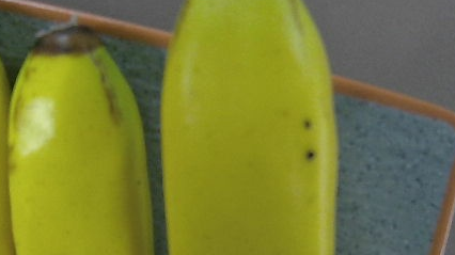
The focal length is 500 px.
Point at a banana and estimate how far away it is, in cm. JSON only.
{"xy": [251, 141], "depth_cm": 10.6}
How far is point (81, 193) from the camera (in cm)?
12.1
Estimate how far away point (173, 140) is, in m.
0.11
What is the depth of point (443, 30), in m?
0.20
